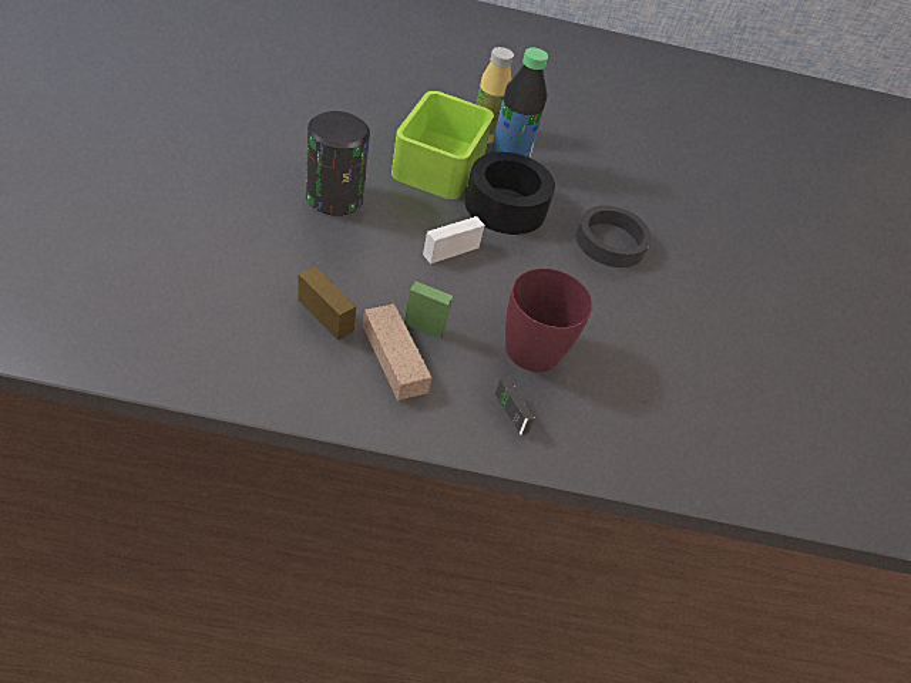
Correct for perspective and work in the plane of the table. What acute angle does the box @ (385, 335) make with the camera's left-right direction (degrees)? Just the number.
66
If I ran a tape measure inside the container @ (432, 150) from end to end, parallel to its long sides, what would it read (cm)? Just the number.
12
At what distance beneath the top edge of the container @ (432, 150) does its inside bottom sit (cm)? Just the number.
6
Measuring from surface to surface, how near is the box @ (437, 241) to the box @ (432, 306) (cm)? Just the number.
9
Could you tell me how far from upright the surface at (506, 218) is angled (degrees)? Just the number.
0
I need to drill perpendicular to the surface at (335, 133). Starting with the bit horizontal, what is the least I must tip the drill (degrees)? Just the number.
90
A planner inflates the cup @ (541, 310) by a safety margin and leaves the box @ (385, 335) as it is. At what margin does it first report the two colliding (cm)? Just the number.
10
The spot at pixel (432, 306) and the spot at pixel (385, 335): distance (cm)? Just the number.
6
